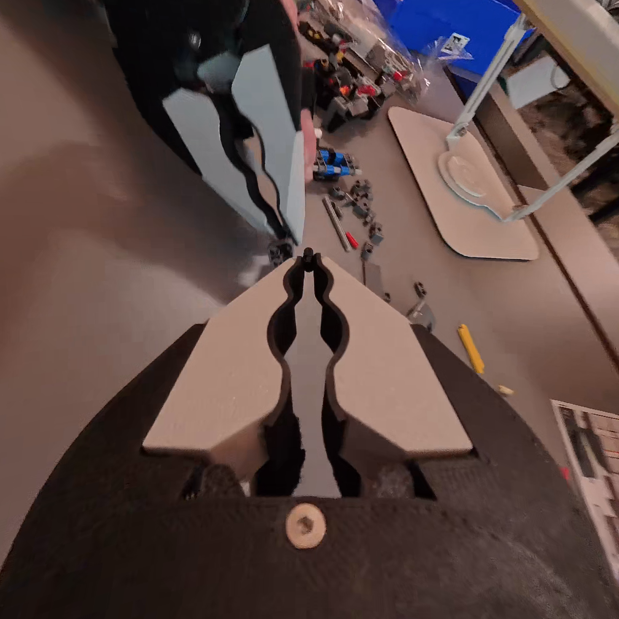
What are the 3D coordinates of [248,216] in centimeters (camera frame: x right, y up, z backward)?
(-3.5, 5.6, -19.6)

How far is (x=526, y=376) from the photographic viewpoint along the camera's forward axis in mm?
314

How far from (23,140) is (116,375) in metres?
0.162

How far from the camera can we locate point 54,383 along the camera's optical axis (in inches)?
6.48

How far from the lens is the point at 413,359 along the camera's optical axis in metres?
0.084

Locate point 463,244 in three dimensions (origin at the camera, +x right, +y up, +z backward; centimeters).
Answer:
(16.4, 7.0, -35.5)

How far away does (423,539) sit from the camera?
5.0 centimetres

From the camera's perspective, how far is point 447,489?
60 mm

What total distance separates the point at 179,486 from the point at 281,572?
23mm

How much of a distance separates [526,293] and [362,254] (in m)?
0.214

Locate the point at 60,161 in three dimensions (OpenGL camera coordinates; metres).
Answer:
(-0.157, 0.095, -0.211)

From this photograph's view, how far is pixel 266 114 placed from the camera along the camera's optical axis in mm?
171

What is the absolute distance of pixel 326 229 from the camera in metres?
0.285

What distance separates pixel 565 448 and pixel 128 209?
38.9 centimetres

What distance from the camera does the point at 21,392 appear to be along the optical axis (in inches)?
6.23

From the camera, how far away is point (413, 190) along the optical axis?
365 mm

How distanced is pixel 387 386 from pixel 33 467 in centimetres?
16.2

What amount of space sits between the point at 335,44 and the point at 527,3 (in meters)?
0.178
